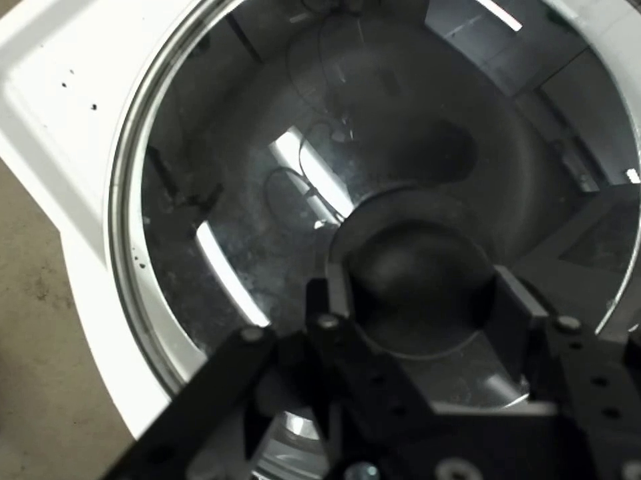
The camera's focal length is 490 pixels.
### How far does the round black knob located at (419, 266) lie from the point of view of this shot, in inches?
5.9 inches.

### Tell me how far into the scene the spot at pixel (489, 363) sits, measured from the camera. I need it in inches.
7.9 inches.

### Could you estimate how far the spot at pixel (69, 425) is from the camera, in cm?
141.7 centimeters.

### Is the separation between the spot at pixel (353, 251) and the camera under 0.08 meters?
No.

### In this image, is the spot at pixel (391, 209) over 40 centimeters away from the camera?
No.

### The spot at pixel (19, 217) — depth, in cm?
124.0 centimeters.

